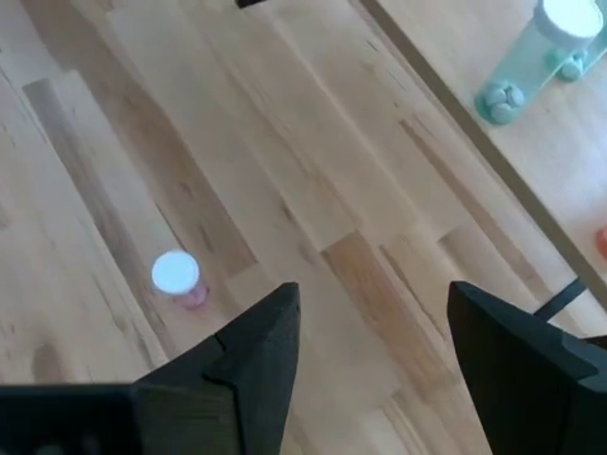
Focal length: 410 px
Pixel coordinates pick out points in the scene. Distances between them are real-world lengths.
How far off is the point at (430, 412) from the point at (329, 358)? Somewhere around 8.5 centimetres.
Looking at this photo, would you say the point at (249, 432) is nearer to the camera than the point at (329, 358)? yes
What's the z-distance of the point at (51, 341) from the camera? Somewhere near 29.0 centimetres.
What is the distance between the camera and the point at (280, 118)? About 36.9 centimetres from the camera.
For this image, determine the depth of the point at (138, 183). 33.5 centimetres or so.
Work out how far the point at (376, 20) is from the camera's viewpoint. Looks like 23.3 centimetres.
